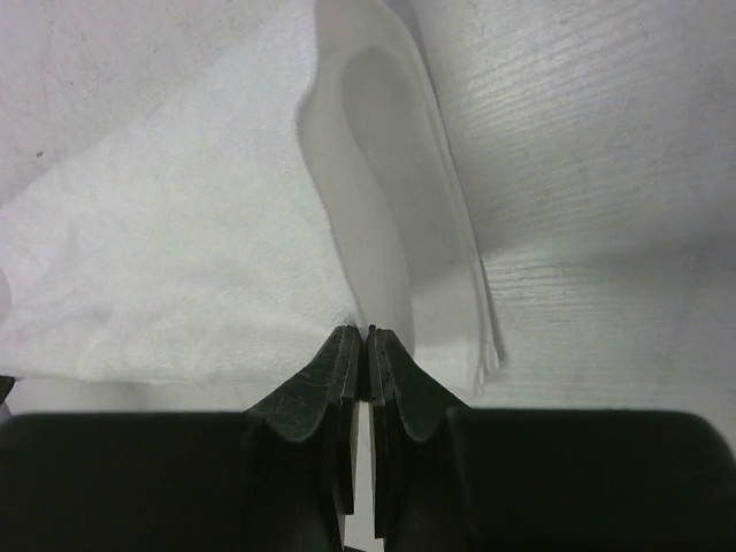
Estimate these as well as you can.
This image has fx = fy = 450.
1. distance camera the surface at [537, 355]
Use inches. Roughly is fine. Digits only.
8
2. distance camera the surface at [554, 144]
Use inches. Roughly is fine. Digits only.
7
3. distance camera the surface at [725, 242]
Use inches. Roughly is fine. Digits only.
6
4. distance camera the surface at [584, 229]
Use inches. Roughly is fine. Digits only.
7
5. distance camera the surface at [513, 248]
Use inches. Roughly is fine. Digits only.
8
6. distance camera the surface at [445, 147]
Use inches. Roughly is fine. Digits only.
8
